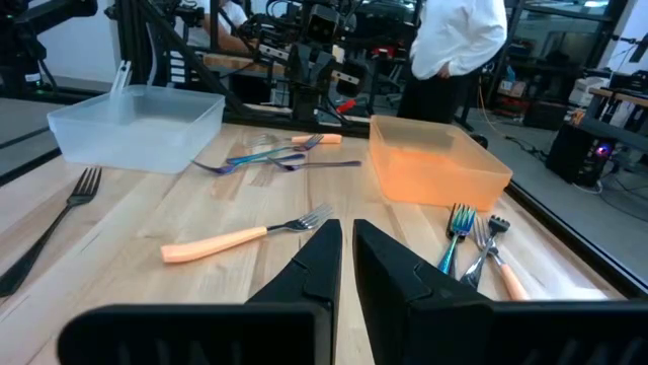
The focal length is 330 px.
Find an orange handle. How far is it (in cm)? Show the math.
Pixel: (185, 252)
Opposite edges: (162, 256), (263, 236)
Size in pixels = √((263 - 162)² + (256 - 236)²) = 103 px
True size ≈ 9.8 cm
Distance = focal length · true size / size in pixels = 330 · 9.8 / 103 = 31.4 cm
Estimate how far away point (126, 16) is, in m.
0.650
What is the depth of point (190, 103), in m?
0.632
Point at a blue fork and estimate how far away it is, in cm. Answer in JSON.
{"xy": [237, 160], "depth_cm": 48.4}
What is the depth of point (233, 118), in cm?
65.8
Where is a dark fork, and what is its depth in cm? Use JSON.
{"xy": [86, 188], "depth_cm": 37.9}
